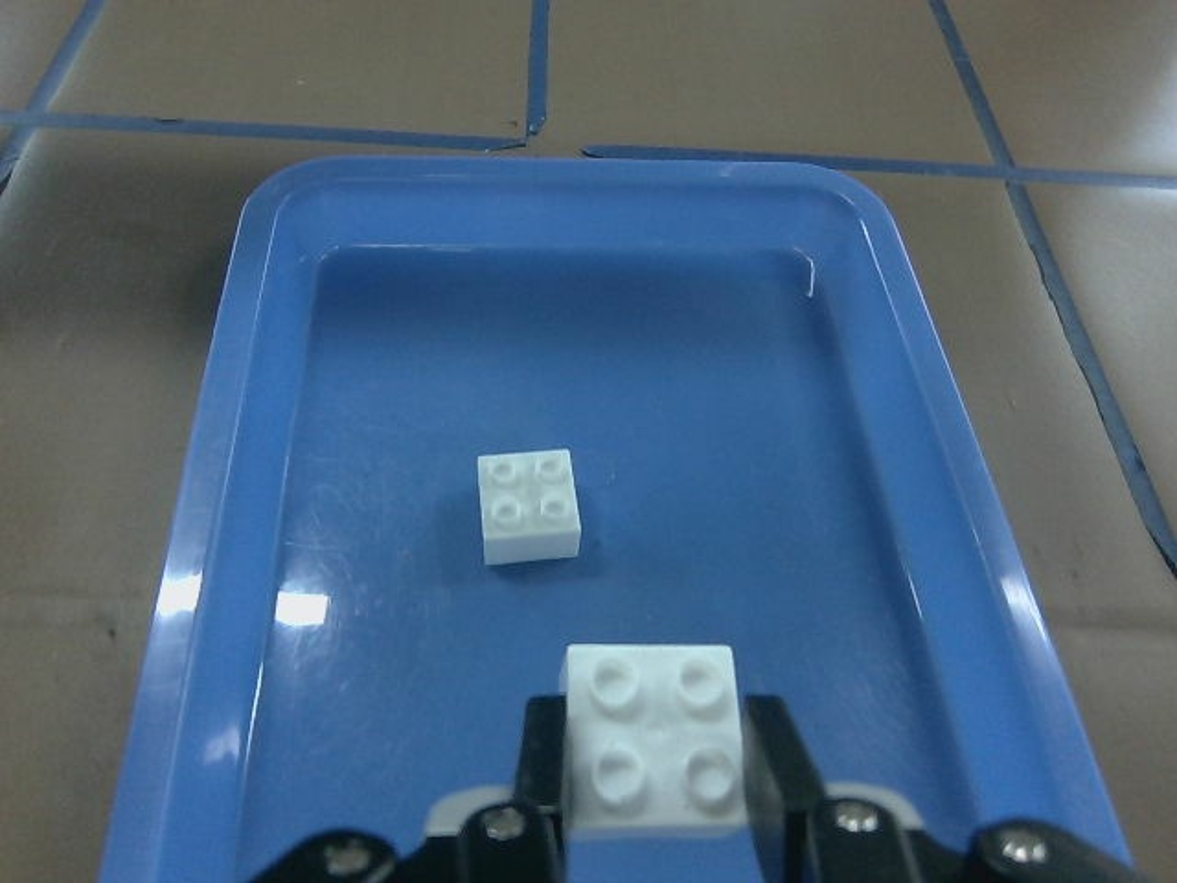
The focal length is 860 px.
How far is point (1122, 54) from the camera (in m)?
0.50
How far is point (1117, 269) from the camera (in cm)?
39.7
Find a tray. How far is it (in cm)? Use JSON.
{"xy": [705, 326], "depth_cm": 35.8}
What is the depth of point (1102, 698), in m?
0.28
